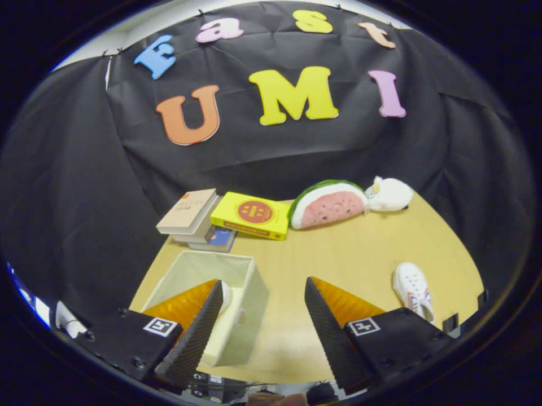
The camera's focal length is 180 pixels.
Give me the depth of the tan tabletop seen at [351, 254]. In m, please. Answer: 0.495m
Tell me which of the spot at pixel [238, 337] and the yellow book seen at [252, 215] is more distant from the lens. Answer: the yellow book seen at [252, 215]
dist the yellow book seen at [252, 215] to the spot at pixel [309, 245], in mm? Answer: 224mm
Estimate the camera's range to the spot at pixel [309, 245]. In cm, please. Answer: 56.8cm
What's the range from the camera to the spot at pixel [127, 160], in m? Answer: 0.758m
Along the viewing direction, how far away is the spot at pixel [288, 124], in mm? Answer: 739mm
